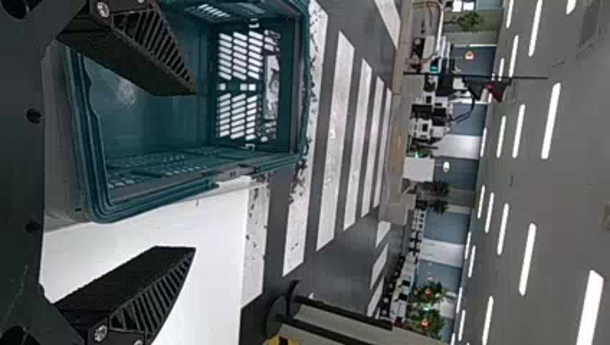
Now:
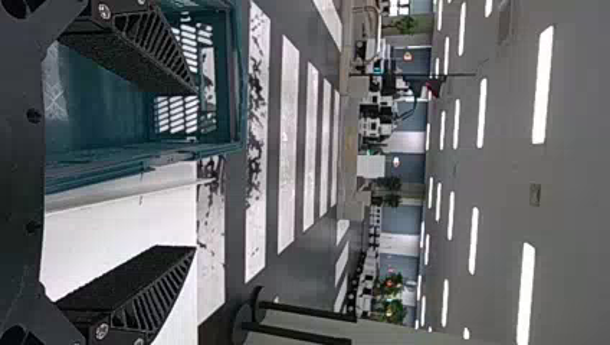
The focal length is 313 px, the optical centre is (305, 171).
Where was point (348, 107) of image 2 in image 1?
[400, 106]
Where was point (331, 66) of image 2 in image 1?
[385, 64]
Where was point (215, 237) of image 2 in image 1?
[257, 229]
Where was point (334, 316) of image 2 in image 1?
[366, 320]
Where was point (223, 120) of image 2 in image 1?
[284, 131]
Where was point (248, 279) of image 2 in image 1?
[285, 273]
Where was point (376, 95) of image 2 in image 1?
[430, 95]
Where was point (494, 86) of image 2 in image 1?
[569, 93]
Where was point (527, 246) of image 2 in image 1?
[594, 276]
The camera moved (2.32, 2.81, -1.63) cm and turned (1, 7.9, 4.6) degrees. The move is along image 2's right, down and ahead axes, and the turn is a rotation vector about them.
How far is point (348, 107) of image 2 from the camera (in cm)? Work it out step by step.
Match in image 1: (400, 106)
Lens distortion: small
Without the rotation = (400, 106) rotated by (-1, -7.9, -4.6) degrees = (349, 108)
Parallax in x = 349 - 348 = 1 px, too small to triangulate
Depth ≈ 695.3 cm
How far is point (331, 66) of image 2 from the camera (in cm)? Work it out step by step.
Match in image 1: (385, 64)
Lens distortion: small
Without the rotation = (385, 64) rotated by (-1, -7.9, -4.6) degrees = (332, 68)
Parallax in y = 68 - 66 = 2 px, too small to triangulate
Depth ≈ 546.1 cm
